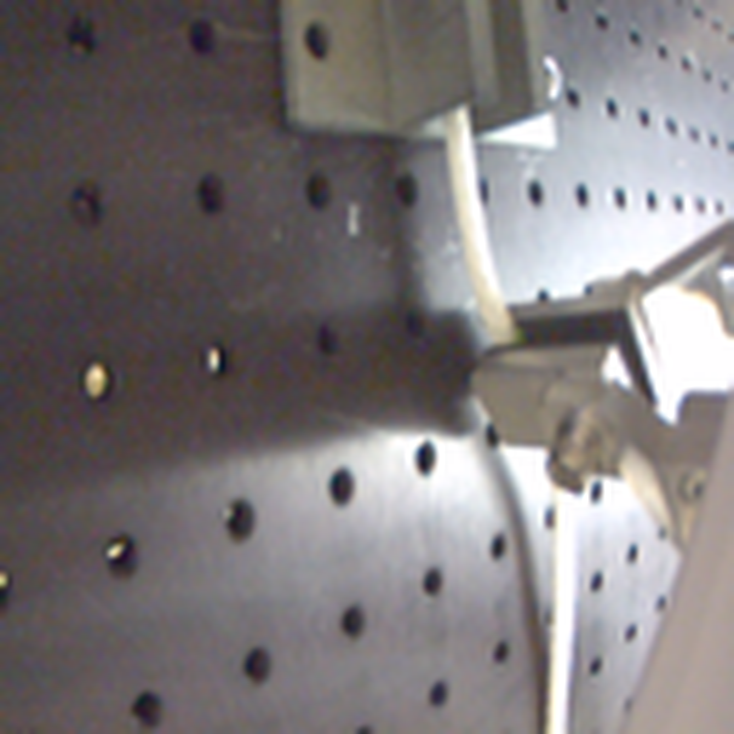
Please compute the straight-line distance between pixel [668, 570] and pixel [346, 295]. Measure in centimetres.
Around 17.6 cm.
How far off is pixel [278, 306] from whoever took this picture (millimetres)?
Maybe 122 mm.
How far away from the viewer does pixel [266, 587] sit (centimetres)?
Roughly 12.1 cm.
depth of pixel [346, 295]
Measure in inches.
It's roughly 5.2 in from the lens.
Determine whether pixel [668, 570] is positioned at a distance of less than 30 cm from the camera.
yes
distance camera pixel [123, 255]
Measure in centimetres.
Looks like 10.3 cm.
